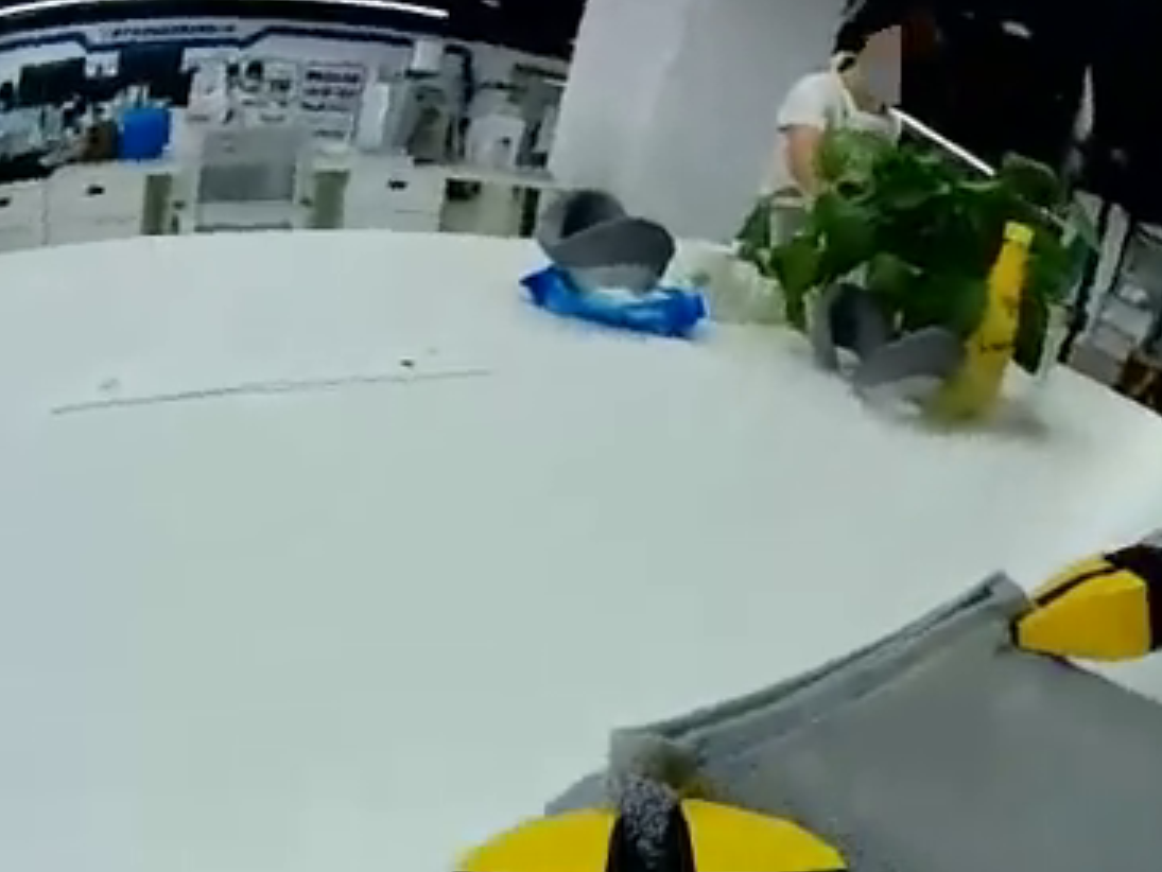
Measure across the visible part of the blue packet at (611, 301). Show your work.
True span ≈ 18.0 cm
Edge pixels: (522, 286), (704, 318)
Span in pixels = √((704 - 522)² + (318 - 286)²) = 185 px
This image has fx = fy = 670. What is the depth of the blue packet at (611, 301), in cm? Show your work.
Depth = focal length × true span / span in pixels = 670 × 18.0 / 185 = 65.2 cm
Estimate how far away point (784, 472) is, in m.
0.399
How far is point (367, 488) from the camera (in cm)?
27.4
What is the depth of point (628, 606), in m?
0.248
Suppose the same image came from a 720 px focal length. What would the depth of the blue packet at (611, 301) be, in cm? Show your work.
Depth = focal length × true span / span in pixels = 720 × 18.0 / 185 = 70.1 cm
